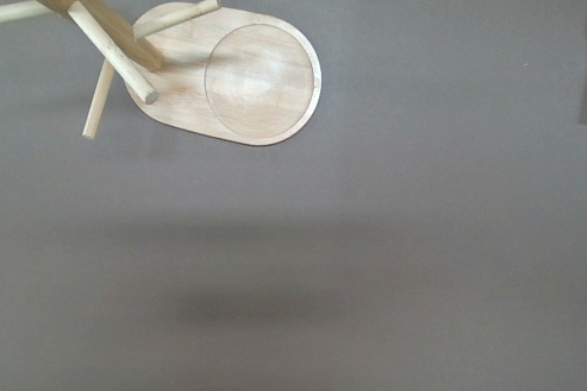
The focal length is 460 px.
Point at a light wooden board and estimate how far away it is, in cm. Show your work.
Position in the image: (237, 79)
Edges: (165, 57), (320, 96)
Span in the image = √((320 − 165)² + (96 − 57)²) = 160 px
Actual span ≈ 17.3 cm
Distance = focal length × actual span / span in the image = 460 × 17.3 / 160 = 49.7 cm
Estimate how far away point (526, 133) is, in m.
0.521
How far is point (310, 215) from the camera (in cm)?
54.2
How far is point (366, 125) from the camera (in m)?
0.518
